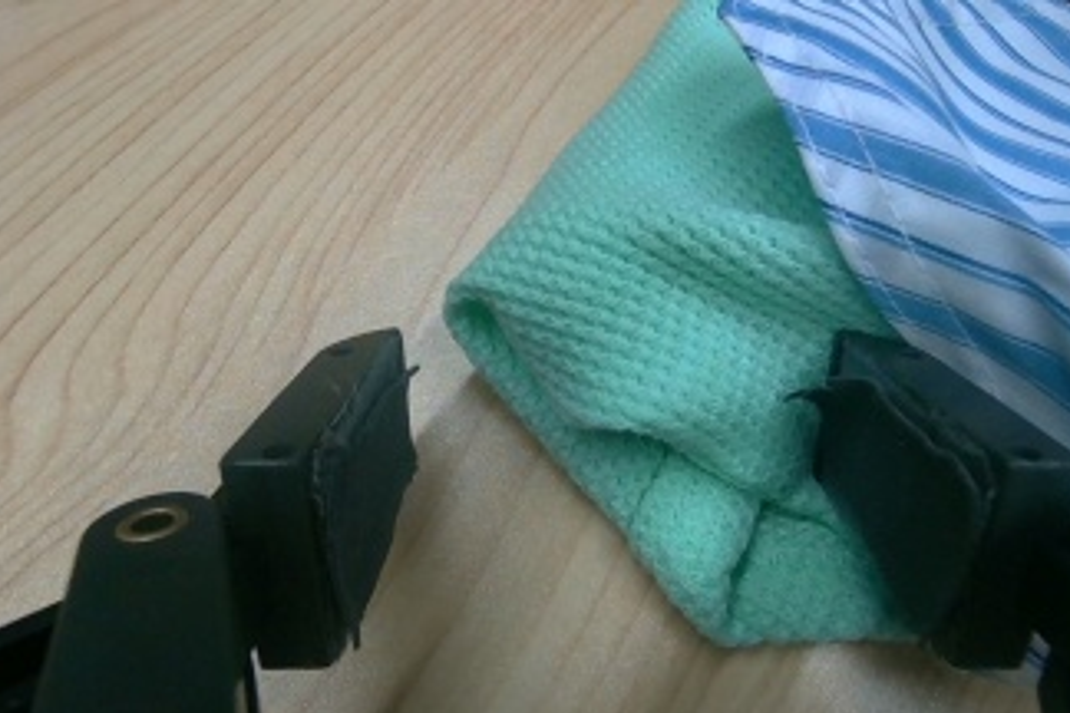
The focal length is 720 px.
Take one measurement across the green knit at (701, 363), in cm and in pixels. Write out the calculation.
True size: about 7.8 cm
Edges: (570, 146), (870, 640)
Size in the image = sqrt((870 - 570)^2 + (640 - 146)^2) = 578 px
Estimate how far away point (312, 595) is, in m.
0.068
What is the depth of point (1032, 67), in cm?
12.3
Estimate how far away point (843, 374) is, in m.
0.086
